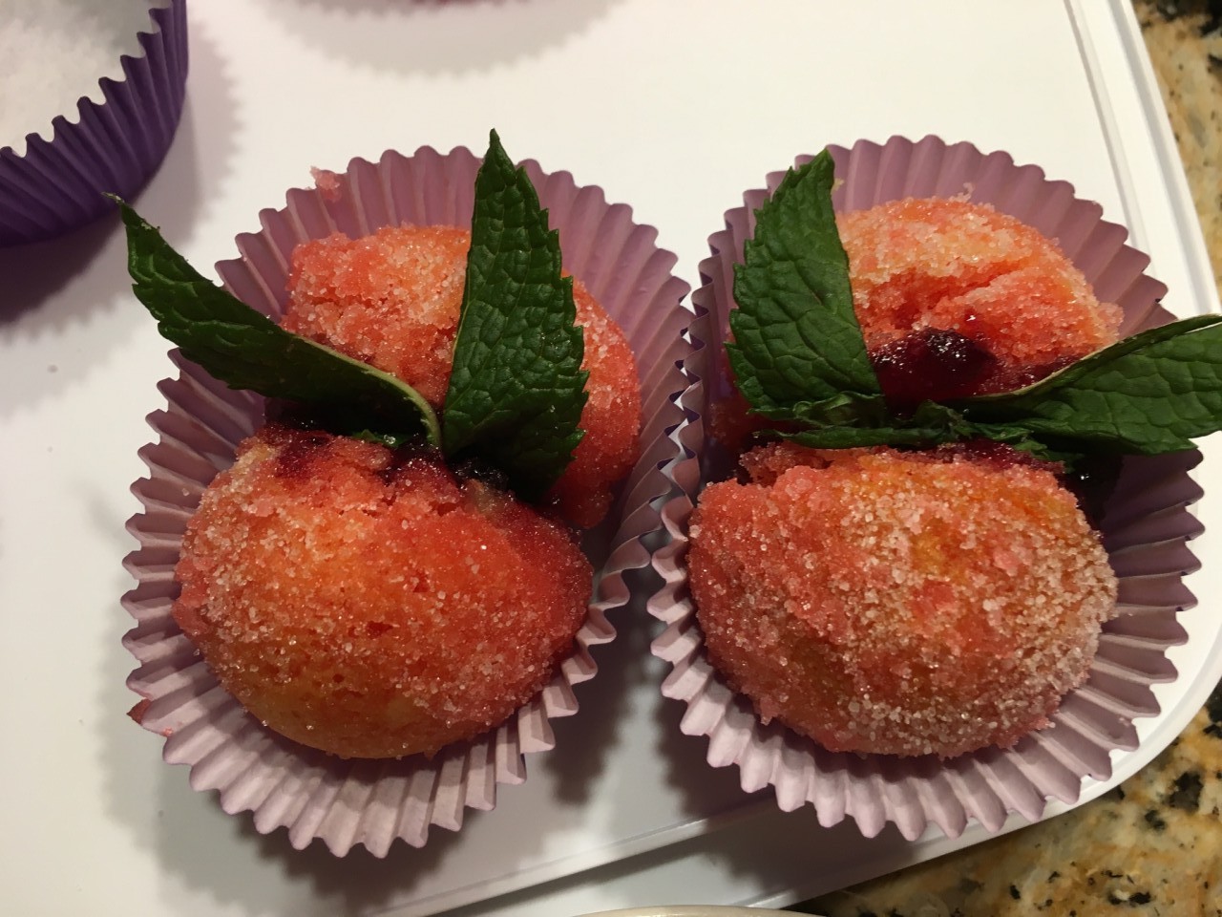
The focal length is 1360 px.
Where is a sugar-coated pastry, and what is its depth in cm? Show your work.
Pixel: (897, 596)
Edges: (692, 573), (1106, 618)
Apparent size = √((1106 - 692)² + (618 - 573)²) = 416 px
Actual size ≈ 3.9 cm
Distance = focal length · actual size / apparent size = 1360 · 3.9 / 416 = 12.8 cm
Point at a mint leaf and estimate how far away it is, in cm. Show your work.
Pixel: (516, 340)
Edges: (494, 131), (527, 498)
Apparent size = √((527 - 494)² + (498 - 131)²) = 368 px
Actual size ≈ 3.6 cm
Distance = focal length · actual size / apparent size = 1360 · 3.6 / 368 = 13.3 cm
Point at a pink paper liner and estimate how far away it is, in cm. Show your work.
Pixel: (236, 415)
Edges: (256, 826), (539, 166)
Apparent size = √((539 - 256)² + (826 - 166)²) = 718 px
Actual size ≈ 7.7 cm
Distance = focal length · actual size / apparent size = 1360 · 7.7 / 718 = 14.6 cm
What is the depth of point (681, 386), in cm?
14.7
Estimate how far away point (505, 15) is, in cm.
18.7
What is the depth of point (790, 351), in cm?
13.4
